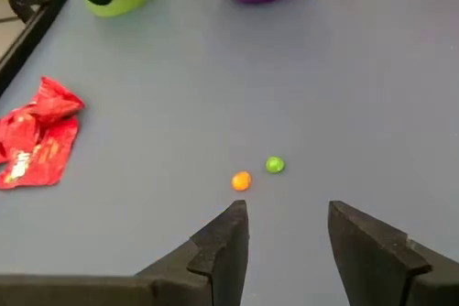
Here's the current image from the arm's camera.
Projected onto the approach axis, the distance from the fingertips to the orange-red candy wrapper at [36, 168] comes to 7.3 in.
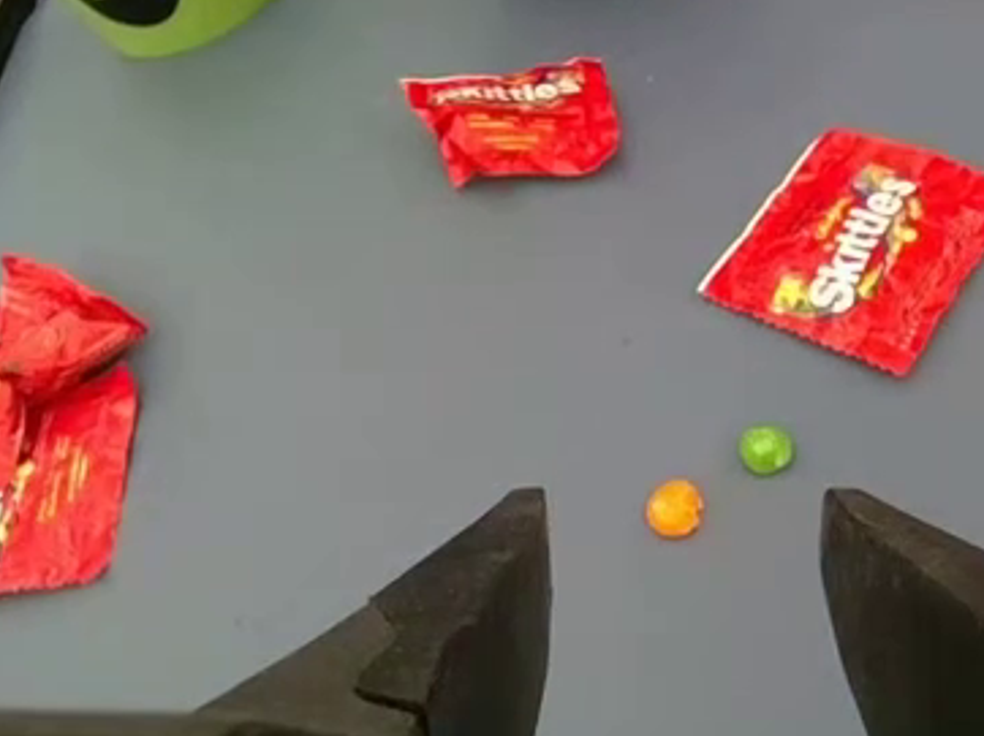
Projected onto the approach axis, the distance from the fingertips to the orange-red candy at [675, 501] comes to 4.9 in.
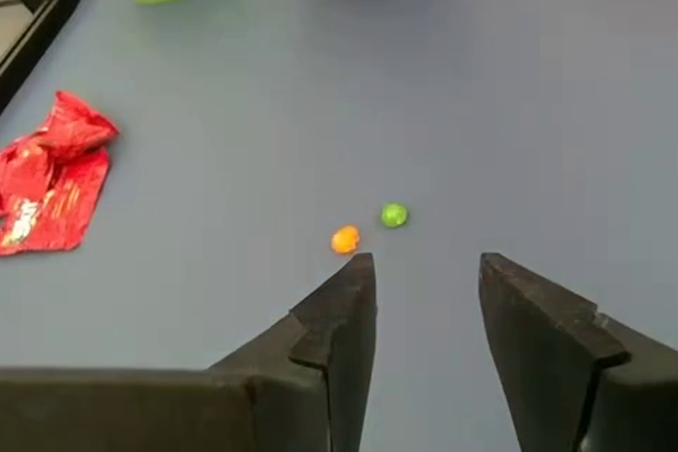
Projected onto the approach axis, the distance from the fingertips to the orange-red candy wrapper at [47, 224] comes to 7.6 in.
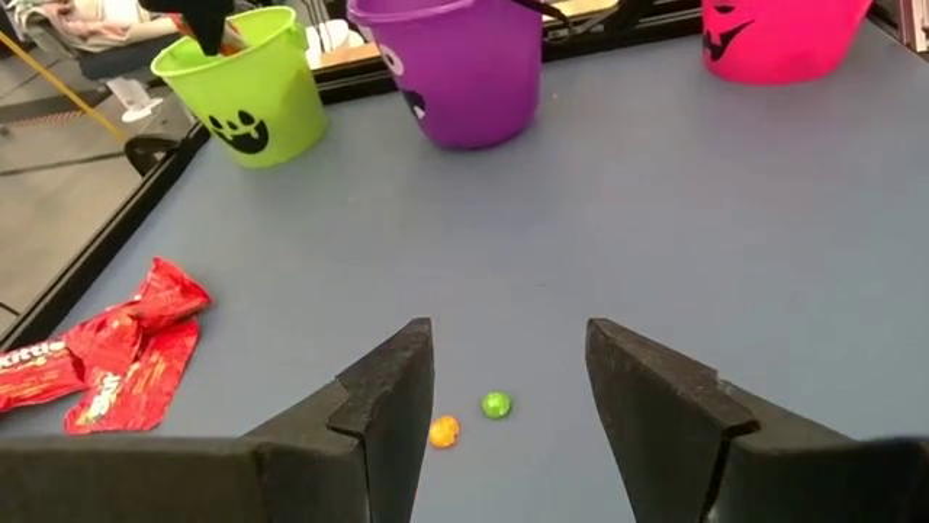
Projected onto the approach axis, the distance from the fingertips to the orange-red candy wrapper at [39, 368] comes to 7.5 in.
